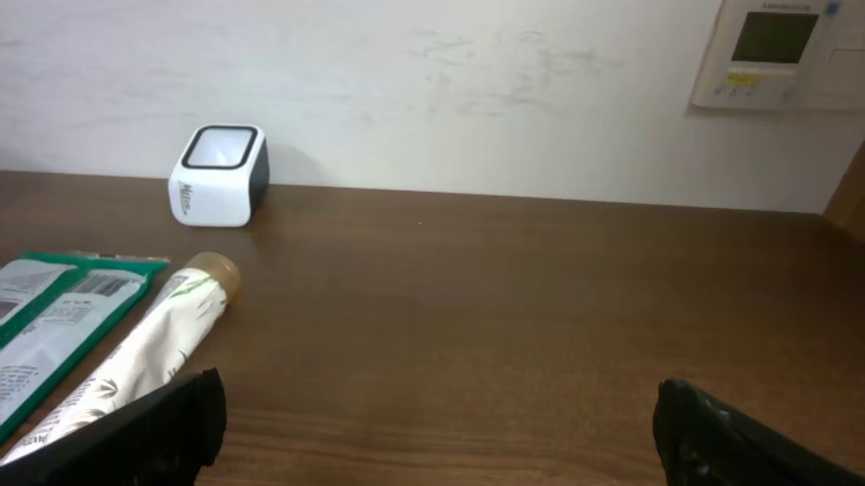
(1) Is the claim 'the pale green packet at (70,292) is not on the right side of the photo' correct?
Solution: yes
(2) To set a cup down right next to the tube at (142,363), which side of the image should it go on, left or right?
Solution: left
